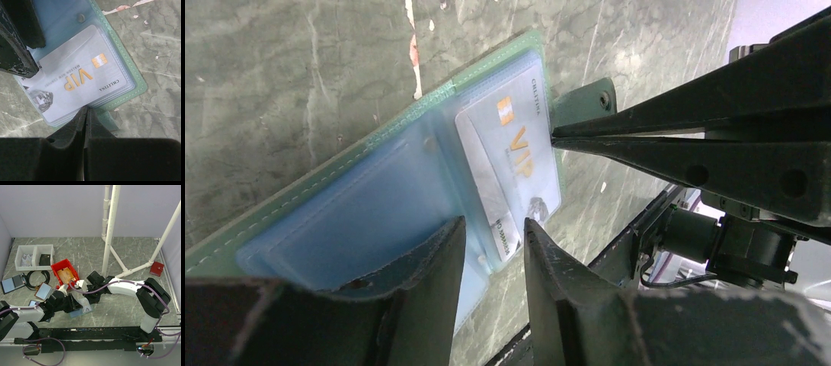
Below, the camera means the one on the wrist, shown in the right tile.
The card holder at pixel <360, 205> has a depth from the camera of 108 millimeters.
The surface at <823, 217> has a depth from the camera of 82 millimeters.
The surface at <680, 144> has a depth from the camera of 123 millimeters.
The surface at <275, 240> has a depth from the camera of 93 millimeters.
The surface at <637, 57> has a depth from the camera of 265 millimeters.
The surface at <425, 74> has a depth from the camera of 122 millimeters.
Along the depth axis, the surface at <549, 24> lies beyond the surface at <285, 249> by 75 millimeters.
